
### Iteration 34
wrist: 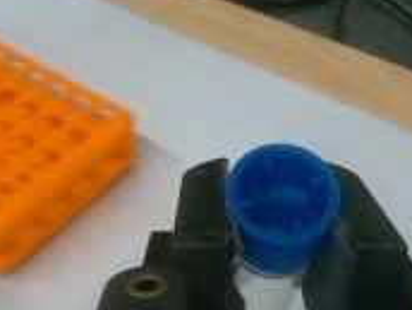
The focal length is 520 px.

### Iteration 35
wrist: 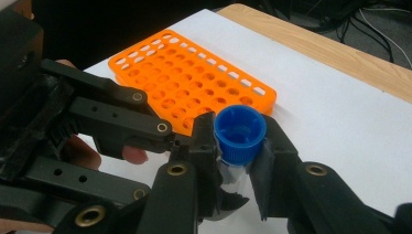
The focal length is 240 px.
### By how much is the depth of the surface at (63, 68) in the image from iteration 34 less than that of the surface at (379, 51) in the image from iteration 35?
87.8 centimeters.


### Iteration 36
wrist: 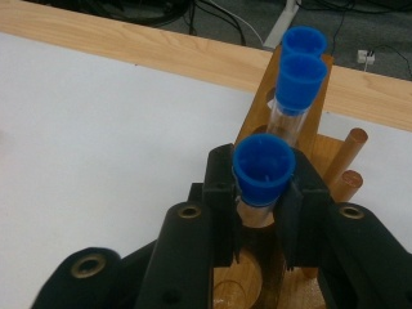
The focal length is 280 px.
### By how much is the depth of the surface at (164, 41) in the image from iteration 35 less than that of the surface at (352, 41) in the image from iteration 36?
90.7 centimeters.


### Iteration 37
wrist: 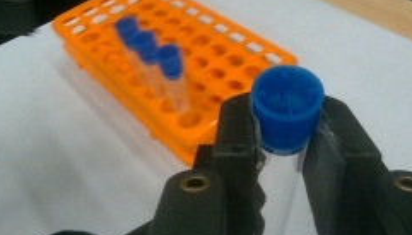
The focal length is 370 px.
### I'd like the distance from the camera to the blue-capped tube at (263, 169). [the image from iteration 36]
8.7 centimeters.

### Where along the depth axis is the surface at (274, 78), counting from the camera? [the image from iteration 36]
15.0 centimeters.


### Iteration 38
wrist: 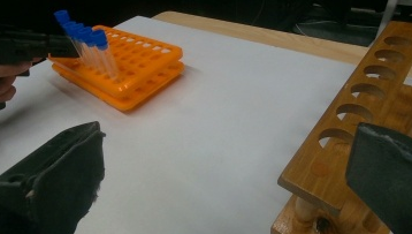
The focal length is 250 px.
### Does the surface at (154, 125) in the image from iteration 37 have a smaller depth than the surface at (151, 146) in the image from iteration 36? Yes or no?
No.

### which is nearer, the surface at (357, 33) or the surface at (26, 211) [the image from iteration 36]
The surface at (26, 211).

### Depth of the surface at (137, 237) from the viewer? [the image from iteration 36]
19.3 centimeters.

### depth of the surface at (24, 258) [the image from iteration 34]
31.7 centimeters.

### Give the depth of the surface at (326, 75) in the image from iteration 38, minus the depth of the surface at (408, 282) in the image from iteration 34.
28.2 centimeters.

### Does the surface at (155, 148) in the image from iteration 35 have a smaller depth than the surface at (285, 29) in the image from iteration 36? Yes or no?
Yes.

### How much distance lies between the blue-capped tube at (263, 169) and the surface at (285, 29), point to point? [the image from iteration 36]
146.9 centimeters.

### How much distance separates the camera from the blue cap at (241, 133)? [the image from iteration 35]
8.9 centimeters.

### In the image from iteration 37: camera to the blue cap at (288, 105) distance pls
8.9 centimeters.

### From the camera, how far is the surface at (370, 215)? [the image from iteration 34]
8.3 centimeters.

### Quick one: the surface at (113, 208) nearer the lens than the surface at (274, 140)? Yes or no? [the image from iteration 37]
No.

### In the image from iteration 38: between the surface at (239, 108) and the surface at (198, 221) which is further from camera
The surface at (239, 108).

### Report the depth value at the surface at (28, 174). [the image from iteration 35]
8.9 centimeters.

